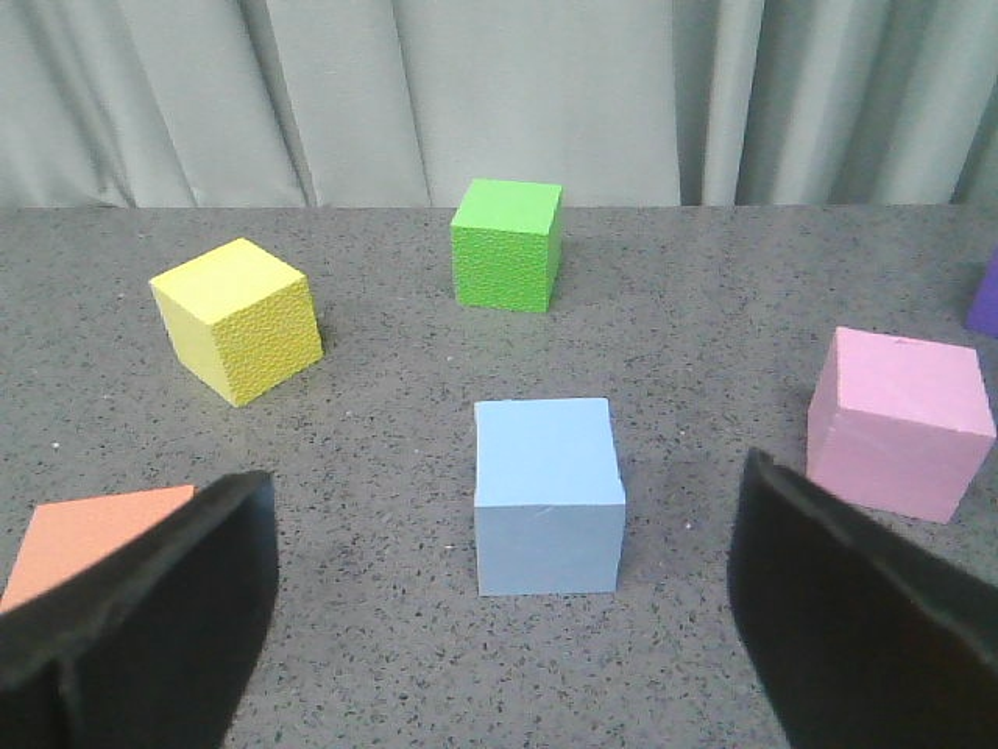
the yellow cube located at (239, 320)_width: 8.9 centimetres.
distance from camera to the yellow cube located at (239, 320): 40.1 centimetres.
